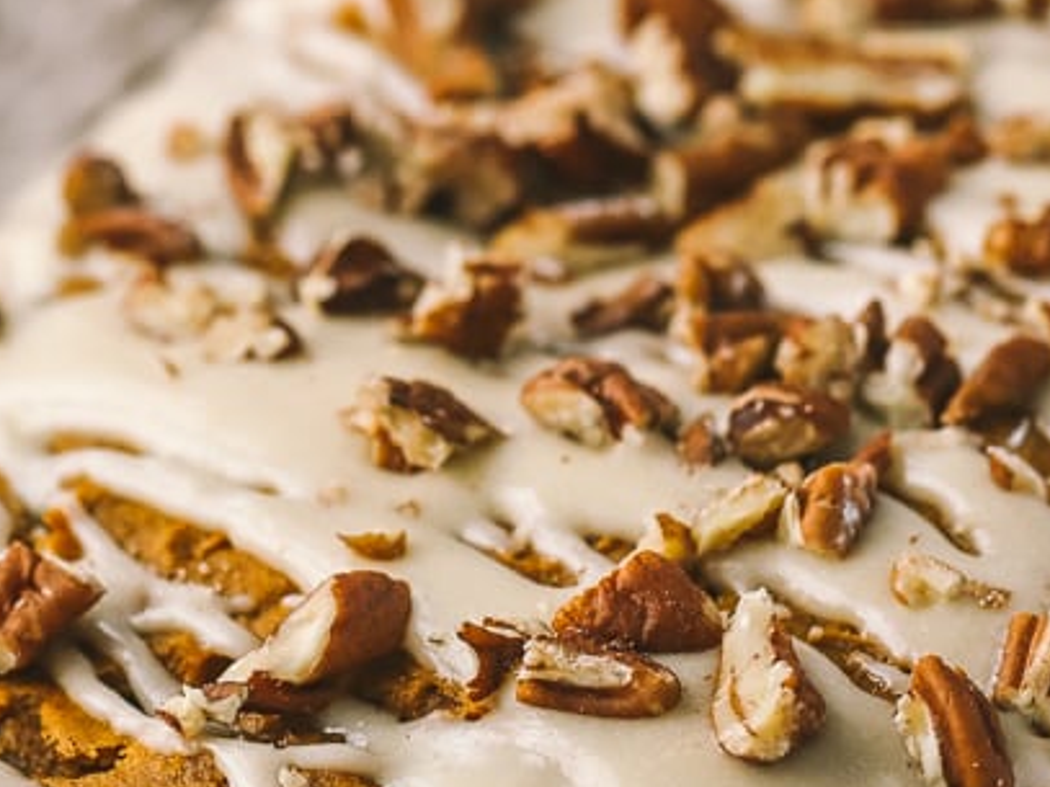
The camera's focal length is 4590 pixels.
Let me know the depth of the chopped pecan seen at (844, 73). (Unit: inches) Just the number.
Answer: 17.8
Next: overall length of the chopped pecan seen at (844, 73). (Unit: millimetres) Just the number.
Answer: 24
